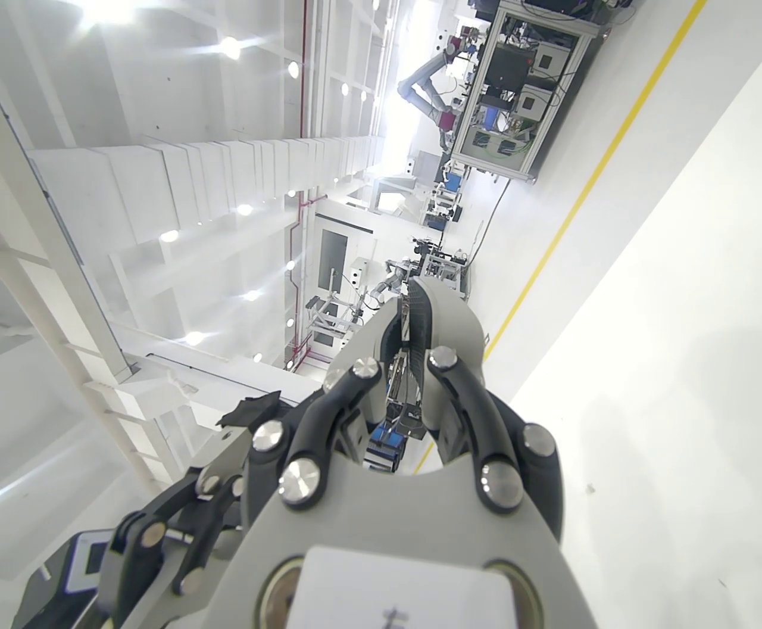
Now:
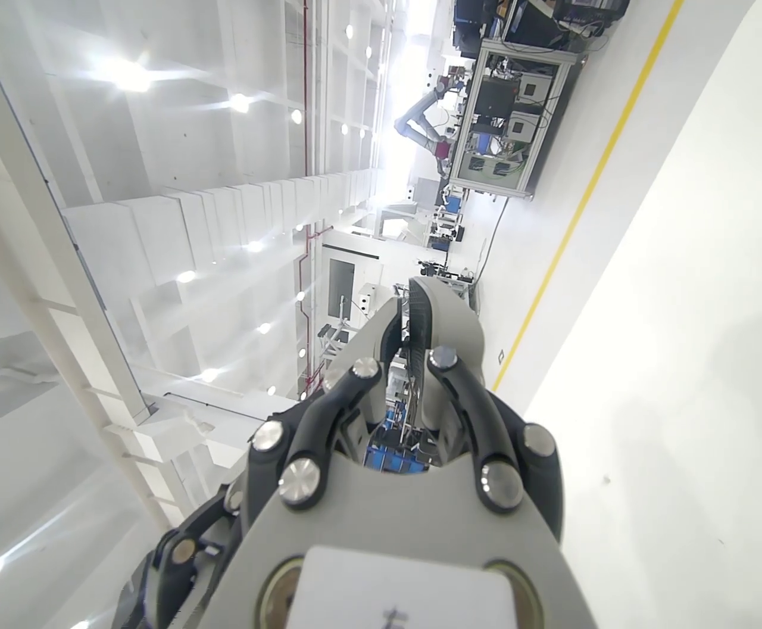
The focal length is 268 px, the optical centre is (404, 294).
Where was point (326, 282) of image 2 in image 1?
[317, 253]
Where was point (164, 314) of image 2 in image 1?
[145, 274]
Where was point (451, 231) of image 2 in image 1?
[448, 210]
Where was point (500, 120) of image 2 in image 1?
[510, 94]
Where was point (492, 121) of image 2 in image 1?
[502, 94]
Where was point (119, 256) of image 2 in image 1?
[96, 208]
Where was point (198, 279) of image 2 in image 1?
[182, 239]
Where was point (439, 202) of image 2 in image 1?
[439, 179]
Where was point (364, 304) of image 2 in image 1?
[355, 278]
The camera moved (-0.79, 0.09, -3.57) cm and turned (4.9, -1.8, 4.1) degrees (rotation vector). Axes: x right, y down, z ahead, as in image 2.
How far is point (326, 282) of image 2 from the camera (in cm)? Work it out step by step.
Same point in image 1: (317, 253)
Lens distortion: small
Without the rotation = (317, 253) rotated by (-4.9, 1.8, -4.1) degrees = (325, 282)
Disparity in x = 325 - 326 = -1 px, too small to triangulate
Depth ≈ 926.0 cm
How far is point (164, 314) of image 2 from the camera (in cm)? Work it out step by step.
Same point in image 1: (145, 274)
Lens distortion: small
Without the rotation = (145, 274) rotated by (-4.9, 1.8, -4.1) degrees = (161, 315)
Disparity in x = 161 - 164 = -3 px, too small to triangulate
Depth ≈ 488.6 cm
